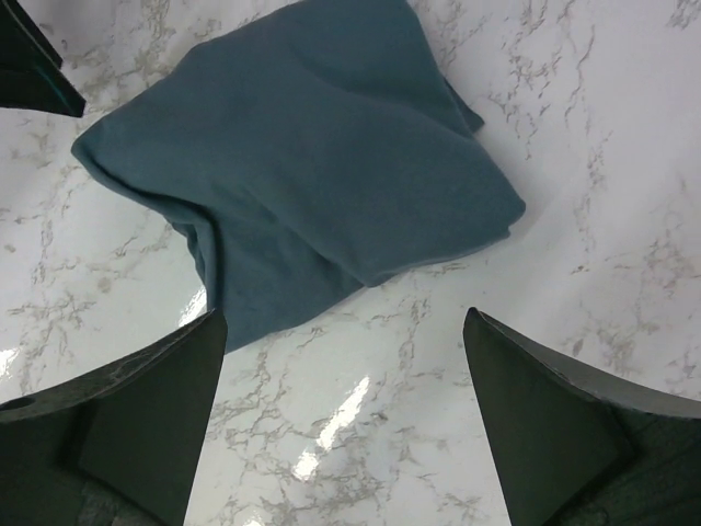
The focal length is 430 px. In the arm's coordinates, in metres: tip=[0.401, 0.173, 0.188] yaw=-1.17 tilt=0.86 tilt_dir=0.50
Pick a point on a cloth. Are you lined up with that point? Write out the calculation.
Cloth: at (305, 147)
Going straight down, the gripper lands at: (369, 289)
Gap right in the picture ≈ -0.036 m
Gap up in the picture ≈ 0.090 m
Picture right, in the arm's axes = (cos(yaw), sin(yaw)) = (cos(-1.17), sin(-1.17)) = (0.390, -0.921)
Picture up, in the arm's axes = (-sin(yaw), cos(yaw)) = (0.921, 0.390)
Move = gap right × picture right + gap up × picture up = -0.036 × (0.390, -0.921) + 0.090 × (0.921, 0.390) = (0.069, 0.068) m
Goal = tip + move = (0.401, 0.173) + (0.069, 0.068) = (0.470, 0.241) m
Distance to move = √(0.069² + 0.068²) = 0.097 m
Lined up (within 0.02 m)? 0.097 ≥ 0.02, so no
